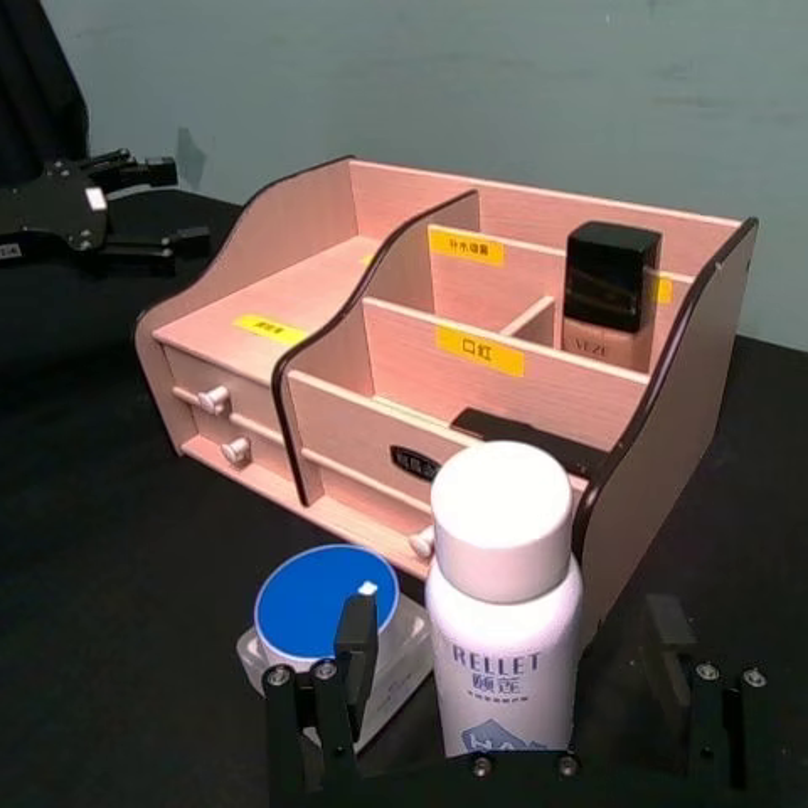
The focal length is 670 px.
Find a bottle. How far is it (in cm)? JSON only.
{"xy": [505, 579], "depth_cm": 15.6}
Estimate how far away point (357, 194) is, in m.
0.46
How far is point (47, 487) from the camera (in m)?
0.39
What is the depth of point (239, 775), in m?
0.25
